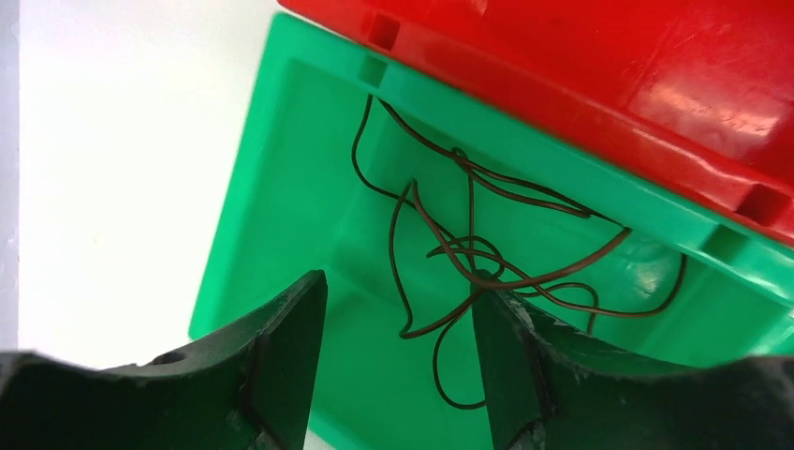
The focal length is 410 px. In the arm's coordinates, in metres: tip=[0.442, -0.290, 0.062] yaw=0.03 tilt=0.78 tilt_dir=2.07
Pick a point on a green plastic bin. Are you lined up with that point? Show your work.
Green plastic bin: pixel (304, 219)
Where the gripper would land, going straight down: (433, 251)
Gap right in the picture ≈ -0.041 m
Gap up in the picture ≈ 0.018 m
Picture right, in the arm's axes = (cos(yaw), sin(yaw)) = (cos(0.03), sin(0.03)) = (1.000, 0.030)
Picture up, in the arm's axes = (-sin(yaw), cos(yaw)) = (-0.030, 1.000)
Move = gap right × picture right + gap up × picture up = -0.041 × (1.000, 0.030) + 0.018 × (-0.030, 1.000) = (-0.042, 0.017) m
New position = tip + move = (0.442, -0.290) + (-0.042, 0.017) = (0.400, -0.273) m
Length of the move = √((-0.042)² + 0.017²) = 0.045 m
Lined up (within 0.02 m)? 0.045 ≥ 0.02, so no
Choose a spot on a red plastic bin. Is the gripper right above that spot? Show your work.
Red plastic bin: pixel (654, 80)
Where the gripper would land, going straight down: (433, 251)
Gap right in the picture ≈ 0.080 m
Gap up in the picture ≈ 0.070 m
Picture right, in the arm's axes = (cos(yaw), sin(yaw)) = (cos(0.03), sin(0.03)) = (1.000, 0.030)
Picture up, in the arm's axes = (-sin(yaw), cos(yaw)) = (-0.030, 1.000)
Move = gap right × picture right + gap up × picture up = 0.080 × (1.000, 0.030) + 0.070 × (-0.030, 1.000) = (0.078, 0.072) m
New position = tip + move = (0.442, -0.290) + (0.078, 0.072) = (0.520, -0.218) m
Length of the move = √(0.078² + 0.072²) = 0.106 m
Lined up (within 0.02 m)? 0.106 ≥ 0.02, so no
